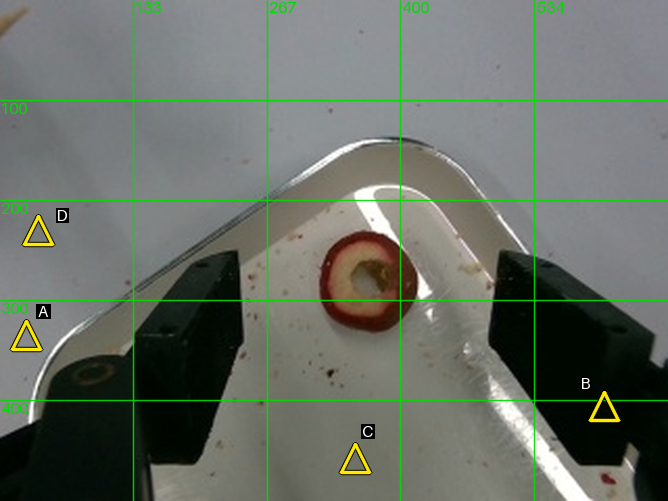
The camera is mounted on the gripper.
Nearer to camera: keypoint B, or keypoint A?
keypoint B
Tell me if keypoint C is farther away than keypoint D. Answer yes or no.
No.
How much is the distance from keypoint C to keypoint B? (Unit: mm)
87
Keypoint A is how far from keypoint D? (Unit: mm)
37
